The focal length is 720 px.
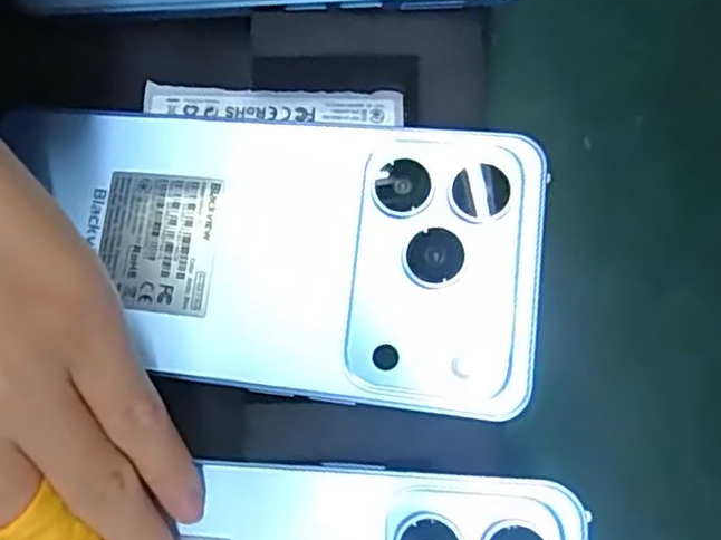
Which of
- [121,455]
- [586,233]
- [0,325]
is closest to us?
[0,325]

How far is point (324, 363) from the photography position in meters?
0.192

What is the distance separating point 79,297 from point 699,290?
0.189m

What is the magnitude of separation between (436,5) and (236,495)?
0.488 ft

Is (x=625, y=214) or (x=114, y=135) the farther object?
(x=625, y=214)

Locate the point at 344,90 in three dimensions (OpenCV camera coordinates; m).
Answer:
(-0.006, -0.058, 0.229)

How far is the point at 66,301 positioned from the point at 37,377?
0.66 inches

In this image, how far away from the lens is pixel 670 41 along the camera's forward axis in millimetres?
260

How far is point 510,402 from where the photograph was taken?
186 mm

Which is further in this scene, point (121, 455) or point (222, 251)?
point (222, 251)

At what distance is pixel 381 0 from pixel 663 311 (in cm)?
13.0

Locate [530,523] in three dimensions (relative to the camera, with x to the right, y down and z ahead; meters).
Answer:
(0.040, 0.060, 0.179)

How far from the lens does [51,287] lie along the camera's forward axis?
14.2 cm

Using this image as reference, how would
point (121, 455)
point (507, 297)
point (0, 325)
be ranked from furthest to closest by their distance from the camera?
1. point (507, 297)
2. point (121, 455)
3. point (0, 325)

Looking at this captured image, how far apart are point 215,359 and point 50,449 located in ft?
0.167

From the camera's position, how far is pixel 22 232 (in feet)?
0.461

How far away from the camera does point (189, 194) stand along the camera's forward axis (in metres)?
0.202

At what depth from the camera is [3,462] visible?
0.475 ft

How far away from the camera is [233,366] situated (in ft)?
0.633

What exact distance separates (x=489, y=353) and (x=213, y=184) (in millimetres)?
88

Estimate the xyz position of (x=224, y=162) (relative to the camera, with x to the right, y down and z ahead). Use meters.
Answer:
(-0.039, -0.031, 0.204)

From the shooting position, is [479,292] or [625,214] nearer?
[479,292]

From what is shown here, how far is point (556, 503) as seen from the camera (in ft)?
0.596
